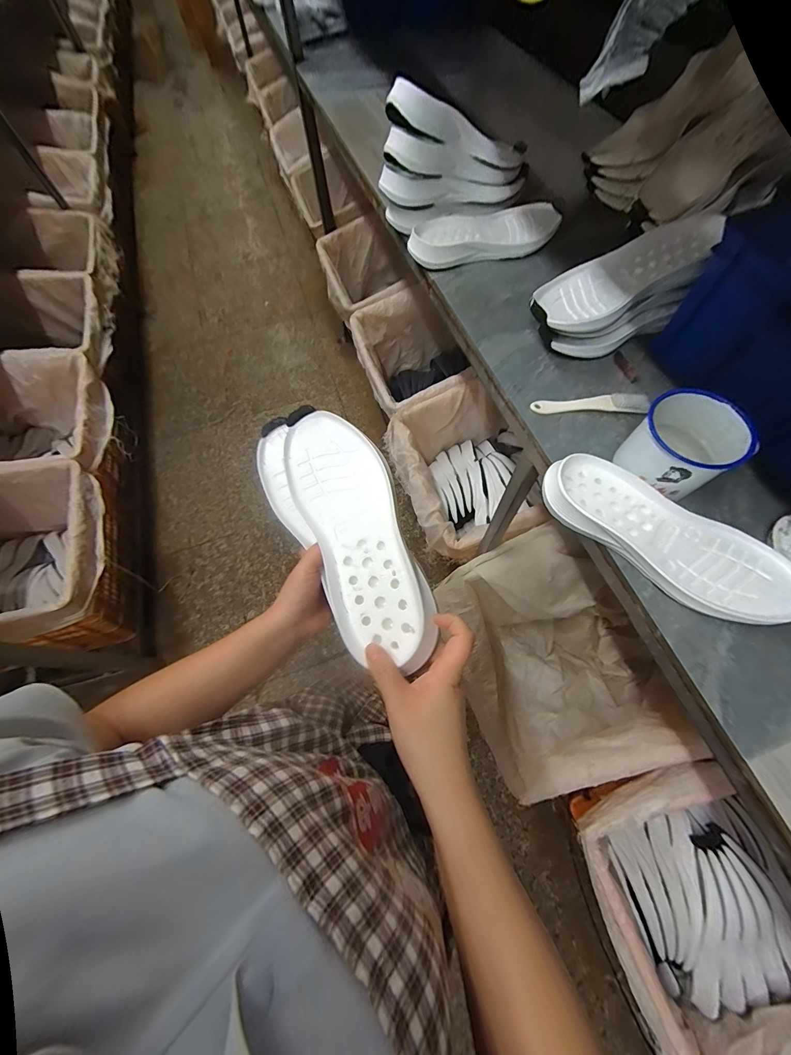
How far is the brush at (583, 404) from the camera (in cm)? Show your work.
Opposite edges: (529, 404), (650, 404)
Physical span across the view ≈ 17.4 cm
Span in the image = 650 − 529 = 121 px
Focal length ≈ 360 px
Depth = focal length × physical span / span in the image = 360 × 17.4 / 121 = 51.8 cm
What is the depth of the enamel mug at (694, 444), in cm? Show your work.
Opposite edges: (726, 400), (658, 491)
Physical span across the view ≈ 13.7 cm
Span in the image = √((726 − 658)² + (491 − 400)²) = 114 px
Depth = focal length × physical span / span in the image = 360 × 13.7 / 114 = 43.3 cm
